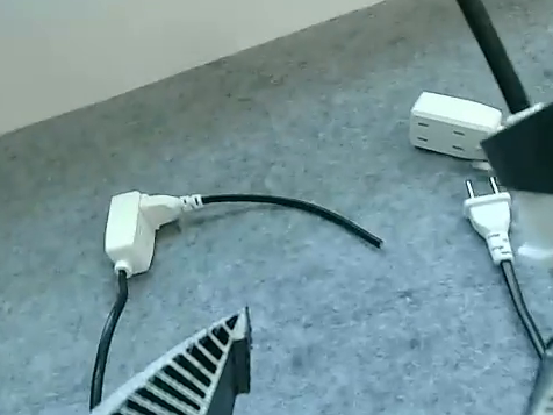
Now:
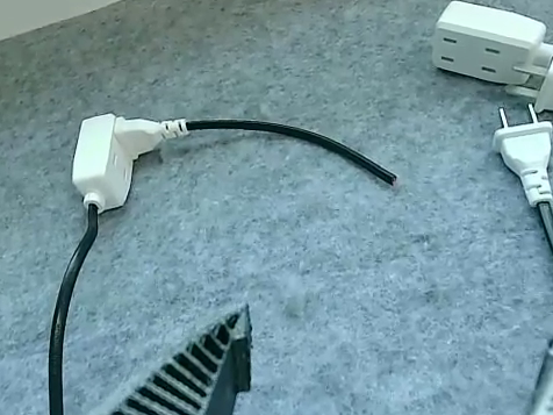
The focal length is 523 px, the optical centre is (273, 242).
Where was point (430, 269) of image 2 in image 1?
[413, 319]
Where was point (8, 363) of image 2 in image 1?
[49, 412]
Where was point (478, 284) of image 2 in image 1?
[453, 331]
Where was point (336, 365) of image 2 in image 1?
[336, 405]
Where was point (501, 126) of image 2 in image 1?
[468, 196]
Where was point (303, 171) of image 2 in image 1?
[303, 237]
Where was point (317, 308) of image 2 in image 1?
[319, 356]
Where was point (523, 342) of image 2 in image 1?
[492, 380]
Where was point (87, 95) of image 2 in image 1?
[112, 173]
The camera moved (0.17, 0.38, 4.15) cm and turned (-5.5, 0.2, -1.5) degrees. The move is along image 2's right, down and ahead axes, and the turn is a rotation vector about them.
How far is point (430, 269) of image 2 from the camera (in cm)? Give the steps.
Match in image 1: (413, 319)
Lens distortion: small
Corrected for the turn = (413, 319) rotated by (5.5, -0.2, 1.5) degrees = (408, 272)
Parallax in x = 408 − 430 = -22 px
Pixels from centre = 408 − 273 = 135 px
Depth = (focal length × move right − pixels from centre × move ahead) / parallax = (523 × 0.17 − 135 × 4.15) / (-22) = (88.91 − 560.25) / (-22) = -471.34 / (-22) = 21.4 cm
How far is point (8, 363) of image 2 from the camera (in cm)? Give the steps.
Match in image 1: (49, 412)
Lens distortion: small
Corrected for the turn = (49, 412) rotated by (5.5, -0.2, 1.5) degrees = (49, 352)
Parallax in x = 49 − 8 = 41 px
Pixels from centre = 49 − 273 = -224 px
Depth = (focal length × move right − pixels from centre × move ahead) / parallax = (523 × 0.17 − (-224) × 4.15) / 41 = (88.91 − (-929.6)) / 41 = 1018.51 / 41 = 24.8 cm
